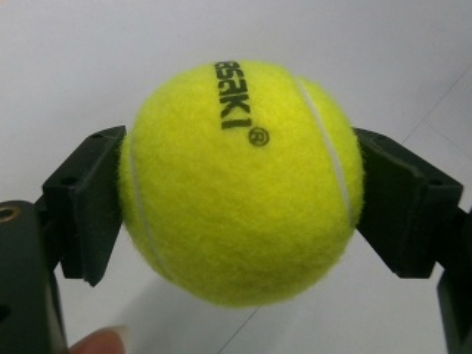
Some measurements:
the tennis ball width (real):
7 cm.
